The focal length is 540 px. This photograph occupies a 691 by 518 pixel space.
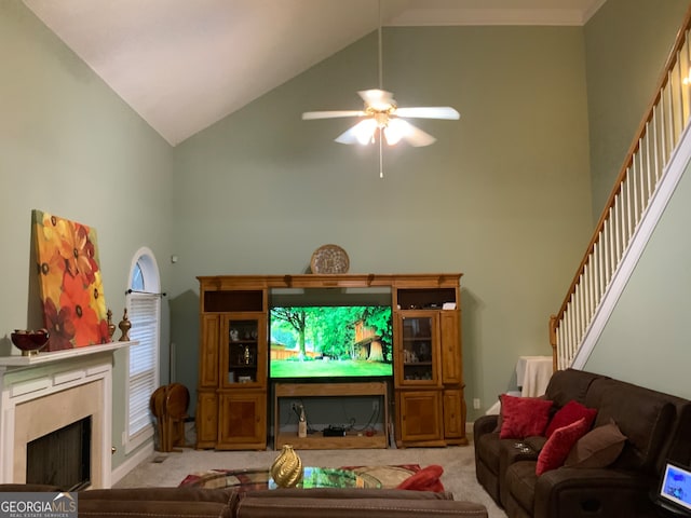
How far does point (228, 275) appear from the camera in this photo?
6098 mm

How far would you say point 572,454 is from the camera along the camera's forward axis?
3389 mm

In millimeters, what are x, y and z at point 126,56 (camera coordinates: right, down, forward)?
(-1866, -1728, 4633)

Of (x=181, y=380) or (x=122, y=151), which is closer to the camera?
(x=122, y=151)

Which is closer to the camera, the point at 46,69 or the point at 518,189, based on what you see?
the point at 46,69

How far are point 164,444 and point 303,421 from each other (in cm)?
151

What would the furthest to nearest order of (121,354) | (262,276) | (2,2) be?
1. (262,276)
2. (121,354)
3. (2,2)

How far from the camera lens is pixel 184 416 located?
614 centimetres

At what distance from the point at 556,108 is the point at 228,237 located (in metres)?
4.52

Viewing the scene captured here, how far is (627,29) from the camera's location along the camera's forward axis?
20.4 ft

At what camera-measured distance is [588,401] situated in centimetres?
406

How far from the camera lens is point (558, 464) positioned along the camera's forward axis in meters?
3.42

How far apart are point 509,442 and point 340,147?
4120 mm

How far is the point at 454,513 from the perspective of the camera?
5.95 feet

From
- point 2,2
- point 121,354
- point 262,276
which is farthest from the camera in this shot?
point 262,276

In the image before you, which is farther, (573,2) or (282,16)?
(573,2)

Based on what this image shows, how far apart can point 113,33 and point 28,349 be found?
2526 mm

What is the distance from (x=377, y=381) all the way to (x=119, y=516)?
15.0 ft

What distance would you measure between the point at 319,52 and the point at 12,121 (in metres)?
4.04

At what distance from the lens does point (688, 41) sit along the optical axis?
12.2ft

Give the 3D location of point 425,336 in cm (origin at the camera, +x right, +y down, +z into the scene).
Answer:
(91, 87, 615)

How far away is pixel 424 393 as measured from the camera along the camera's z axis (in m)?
6.02

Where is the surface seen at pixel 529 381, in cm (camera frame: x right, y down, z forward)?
(210, 140, 618)
